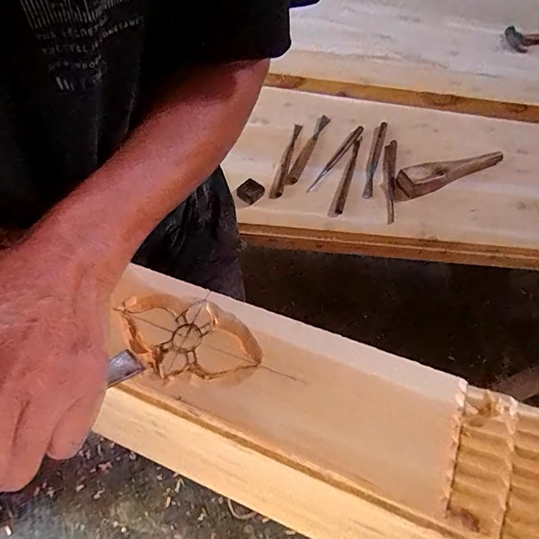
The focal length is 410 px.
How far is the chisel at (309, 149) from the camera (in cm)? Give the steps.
Edge pixels: (326, 115), (288, 185)
Actual size ≈ 19.5 cm
Apparent size = √((326 - 288)² + (185 - 115)²) = 80 px
Depth = focal length · actual size / apparent size = 410 · 19.5 / 80 = 99.9 cm
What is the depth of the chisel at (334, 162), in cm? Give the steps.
Edge pixels: (362, 126), (308, 191)
Actual size ≈ 20.3 cm
Apparent size = √((362 - 308)² + (191 - 126)²) = 85 px
Depth = focal length · actual size / apparent size = 410 · 20.3 / 85 = 97.9 cm
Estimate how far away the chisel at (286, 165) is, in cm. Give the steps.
Edge pixels: (298, 124), (273, 199)
Actual size ≈ 18.9 cm
Apparent size = √((298 - 273)² + (199 - 124)²) = 79 px
Depth = focal length · actual size / apparent size = 410 · 18.9 / 79 = 98.1 cm
